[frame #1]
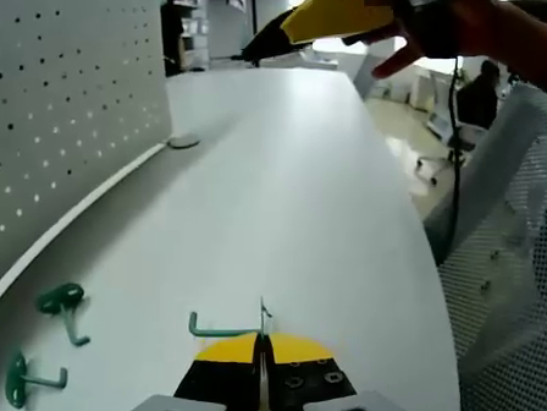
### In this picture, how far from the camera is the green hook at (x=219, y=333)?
13.7 cm.

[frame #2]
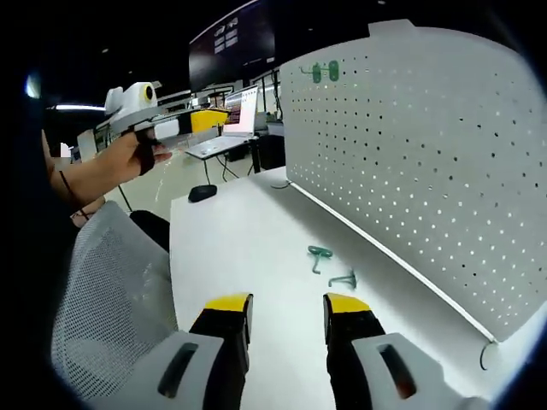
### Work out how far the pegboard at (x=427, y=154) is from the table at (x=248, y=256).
33.6 cm.

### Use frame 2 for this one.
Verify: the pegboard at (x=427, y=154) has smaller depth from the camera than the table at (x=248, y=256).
Yes.

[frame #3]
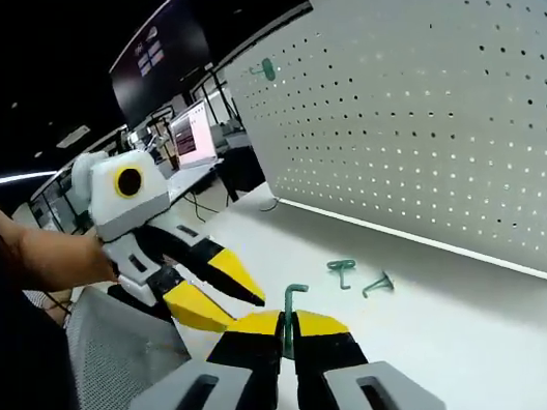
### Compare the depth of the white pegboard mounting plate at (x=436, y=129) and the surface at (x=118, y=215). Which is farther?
The white pegboard mounting plate at (x=436, y=129).

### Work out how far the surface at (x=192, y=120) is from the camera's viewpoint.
78.2 cm.

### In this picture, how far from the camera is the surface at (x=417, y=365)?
15.0 cm.

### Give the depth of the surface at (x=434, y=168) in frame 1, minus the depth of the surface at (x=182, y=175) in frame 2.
-111.8 cm.

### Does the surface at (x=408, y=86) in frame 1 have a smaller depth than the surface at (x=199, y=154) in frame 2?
No.

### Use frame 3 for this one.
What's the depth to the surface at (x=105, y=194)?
13.5 cm.

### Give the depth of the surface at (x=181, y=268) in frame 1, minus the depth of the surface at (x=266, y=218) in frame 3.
-35.3 cm.

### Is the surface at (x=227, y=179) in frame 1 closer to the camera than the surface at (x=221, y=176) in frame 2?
Yes.

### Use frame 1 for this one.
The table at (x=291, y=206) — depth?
25.3 cm.

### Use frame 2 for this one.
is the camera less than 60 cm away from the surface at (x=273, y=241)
Yes.

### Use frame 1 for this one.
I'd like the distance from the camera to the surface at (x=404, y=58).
18.3 cm.

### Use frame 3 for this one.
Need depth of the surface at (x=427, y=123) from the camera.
20.0 cm.

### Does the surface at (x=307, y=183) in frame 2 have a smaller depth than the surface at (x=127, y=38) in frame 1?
No.

